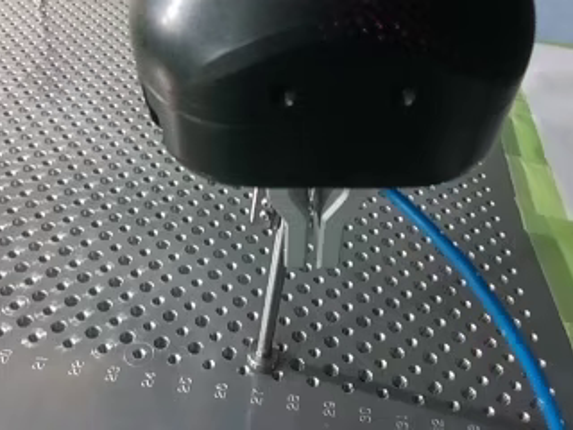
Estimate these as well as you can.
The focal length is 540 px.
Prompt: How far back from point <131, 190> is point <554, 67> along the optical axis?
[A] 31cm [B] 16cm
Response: [A] 31cm

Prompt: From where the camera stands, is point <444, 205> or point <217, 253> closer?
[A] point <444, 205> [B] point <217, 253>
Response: [B] point <217, 253>

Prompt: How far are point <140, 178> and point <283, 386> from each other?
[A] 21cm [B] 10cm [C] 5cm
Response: [A] 21cm

